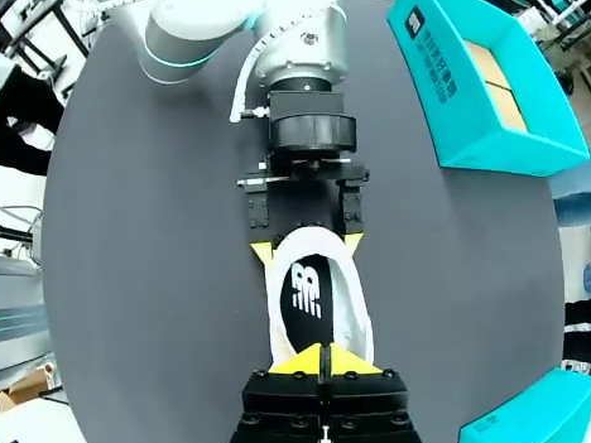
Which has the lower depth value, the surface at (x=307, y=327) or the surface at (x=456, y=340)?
the surface at (x=307, y=327)

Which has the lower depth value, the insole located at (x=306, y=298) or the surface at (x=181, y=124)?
the insole located at (x=306, y=298)

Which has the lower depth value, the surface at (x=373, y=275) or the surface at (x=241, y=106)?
the surface at (x=241, y=106)

